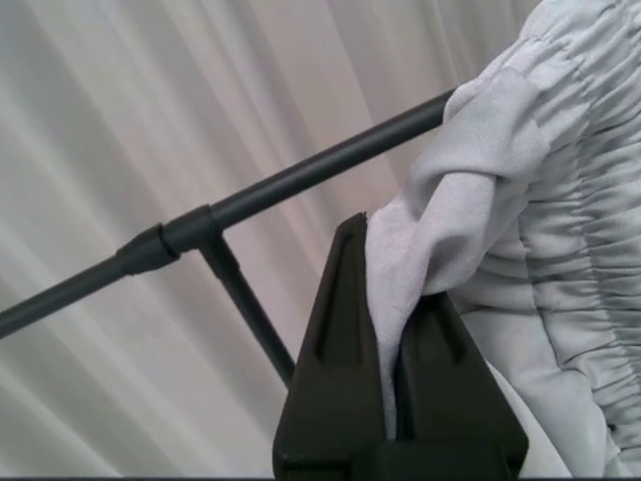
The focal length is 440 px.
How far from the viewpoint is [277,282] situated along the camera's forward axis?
3.729 ft

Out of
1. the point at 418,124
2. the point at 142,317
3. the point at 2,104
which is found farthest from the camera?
the point at 142,317

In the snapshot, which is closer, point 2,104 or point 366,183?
point 2,104

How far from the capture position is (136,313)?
1.051m

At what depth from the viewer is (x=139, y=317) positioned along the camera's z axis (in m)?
1.056

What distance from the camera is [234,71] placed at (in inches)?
34.51

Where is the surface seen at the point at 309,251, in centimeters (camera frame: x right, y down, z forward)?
(-2.8, 3.0, 111.6)

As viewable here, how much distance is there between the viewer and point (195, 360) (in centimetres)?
111.2

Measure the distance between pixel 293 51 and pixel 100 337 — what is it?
2.631 ft

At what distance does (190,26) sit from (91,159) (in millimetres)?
336

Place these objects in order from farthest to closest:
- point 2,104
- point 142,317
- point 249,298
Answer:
1. point 142,317
2. point 2,104
3. point 249,298

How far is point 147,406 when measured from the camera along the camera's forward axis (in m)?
1.161

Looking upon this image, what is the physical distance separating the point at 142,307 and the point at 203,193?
33.0 cm

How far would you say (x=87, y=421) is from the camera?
1119 mm

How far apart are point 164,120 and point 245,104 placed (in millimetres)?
166

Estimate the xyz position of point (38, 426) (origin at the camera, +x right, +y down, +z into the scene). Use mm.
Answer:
(-703, 465, 1082)

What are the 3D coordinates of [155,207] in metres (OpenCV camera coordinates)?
(-0.360, -0.071, 0.956)

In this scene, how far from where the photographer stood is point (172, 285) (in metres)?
1.050

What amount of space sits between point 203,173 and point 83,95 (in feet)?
0.880

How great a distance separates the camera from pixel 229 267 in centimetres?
38.9

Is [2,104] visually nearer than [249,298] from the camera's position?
No

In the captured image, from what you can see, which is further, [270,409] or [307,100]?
[270,409]

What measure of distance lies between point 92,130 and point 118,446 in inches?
32.96
